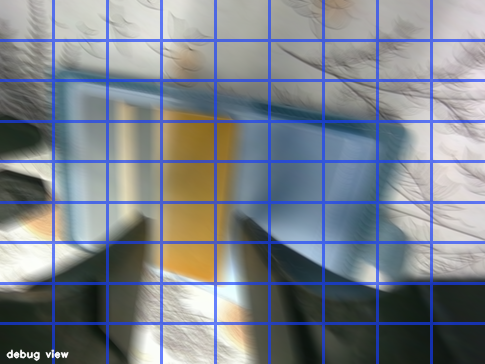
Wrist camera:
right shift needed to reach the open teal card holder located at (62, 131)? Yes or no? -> No.
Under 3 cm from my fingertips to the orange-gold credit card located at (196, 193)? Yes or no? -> Yes.
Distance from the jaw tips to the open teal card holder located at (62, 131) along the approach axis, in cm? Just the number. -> 5
